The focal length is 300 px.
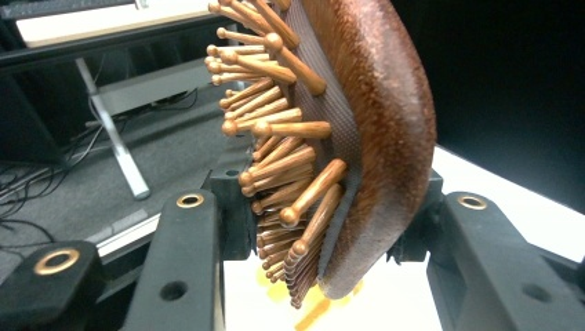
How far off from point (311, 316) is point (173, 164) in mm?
1363

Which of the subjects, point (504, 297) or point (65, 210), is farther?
point (65, 210)

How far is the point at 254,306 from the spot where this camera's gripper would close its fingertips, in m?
0.281

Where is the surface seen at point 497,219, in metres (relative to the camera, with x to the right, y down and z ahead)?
(0.049, 0.013, 0.071)

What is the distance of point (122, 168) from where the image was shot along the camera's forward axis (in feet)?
4.736

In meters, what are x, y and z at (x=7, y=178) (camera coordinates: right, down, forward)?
(-1.387, 0.062, 1.447)

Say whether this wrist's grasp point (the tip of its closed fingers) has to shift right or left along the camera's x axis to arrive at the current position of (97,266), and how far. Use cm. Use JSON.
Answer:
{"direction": "left", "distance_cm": 4.5}

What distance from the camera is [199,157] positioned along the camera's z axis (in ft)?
5.135

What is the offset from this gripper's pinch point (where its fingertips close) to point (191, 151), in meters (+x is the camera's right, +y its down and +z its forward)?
(-0.552, -0.075, 1.505)

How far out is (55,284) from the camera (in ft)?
0.177

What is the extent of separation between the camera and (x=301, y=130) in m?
0.079

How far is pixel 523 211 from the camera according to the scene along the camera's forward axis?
429 mm

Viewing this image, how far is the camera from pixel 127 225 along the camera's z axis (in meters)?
1.236

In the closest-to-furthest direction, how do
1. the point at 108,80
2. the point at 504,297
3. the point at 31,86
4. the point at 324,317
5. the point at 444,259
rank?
the point at 504,297 → the point at 444,259 → the point at 324,317 → the point at 31,86 → the point at 108,80

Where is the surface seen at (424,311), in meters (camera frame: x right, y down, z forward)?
(0.145, 0.160, 0.327)

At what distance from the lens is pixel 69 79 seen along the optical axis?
4.715 ft

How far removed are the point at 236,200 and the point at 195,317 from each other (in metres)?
0.041

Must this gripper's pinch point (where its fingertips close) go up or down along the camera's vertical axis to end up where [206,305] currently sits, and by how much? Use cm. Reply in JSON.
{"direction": "down", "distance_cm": 2.8}

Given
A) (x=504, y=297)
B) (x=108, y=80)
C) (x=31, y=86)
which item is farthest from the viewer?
(x=108, y=80)

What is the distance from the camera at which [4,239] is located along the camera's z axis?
1.186m

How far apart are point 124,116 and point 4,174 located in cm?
64.5

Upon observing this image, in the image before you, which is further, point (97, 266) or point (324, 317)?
point (324, 317)

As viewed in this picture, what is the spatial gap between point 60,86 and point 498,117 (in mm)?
1749

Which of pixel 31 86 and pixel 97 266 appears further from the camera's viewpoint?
pixel 31 86

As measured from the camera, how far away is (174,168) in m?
1.504

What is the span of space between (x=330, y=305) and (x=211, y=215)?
0.305 metres

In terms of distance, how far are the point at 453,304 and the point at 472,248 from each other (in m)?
0.020
